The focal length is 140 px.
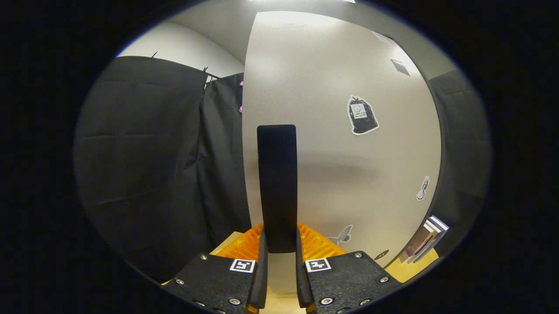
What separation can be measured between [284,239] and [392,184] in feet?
0.546

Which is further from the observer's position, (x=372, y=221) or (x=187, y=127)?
(x=187, y=127)

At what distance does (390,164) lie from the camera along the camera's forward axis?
0.517ft

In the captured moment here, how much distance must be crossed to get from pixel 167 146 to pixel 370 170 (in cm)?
110.1

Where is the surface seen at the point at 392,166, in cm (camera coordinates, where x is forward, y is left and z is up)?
(15.7, -15.1, -0.6)

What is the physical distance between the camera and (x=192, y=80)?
0.881 meters

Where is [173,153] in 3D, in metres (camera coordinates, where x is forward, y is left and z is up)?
(0.794, 0.781, 0.077)

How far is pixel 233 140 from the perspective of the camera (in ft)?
3.360

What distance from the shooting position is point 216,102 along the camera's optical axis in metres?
1.063

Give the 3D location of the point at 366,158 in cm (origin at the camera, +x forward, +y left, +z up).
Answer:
(15.9, -10.5, 0.7)

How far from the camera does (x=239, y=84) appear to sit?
108.3cm

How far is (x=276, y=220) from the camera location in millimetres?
120

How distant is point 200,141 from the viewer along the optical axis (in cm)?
101.2

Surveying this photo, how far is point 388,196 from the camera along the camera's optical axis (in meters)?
0.160

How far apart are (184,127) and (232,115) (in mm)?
404

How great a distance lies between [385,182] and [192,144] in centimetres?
118.9

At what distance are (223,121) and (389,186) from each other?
1.159m

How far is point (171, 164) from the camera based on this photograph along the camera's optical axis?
0.776 metres

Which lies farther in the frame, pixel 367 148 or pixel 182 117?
pixel 182 117

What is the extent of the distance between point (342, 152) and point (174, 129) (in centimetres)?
111.1

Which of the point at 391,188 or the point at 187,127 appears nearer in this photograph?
the point at 391,188
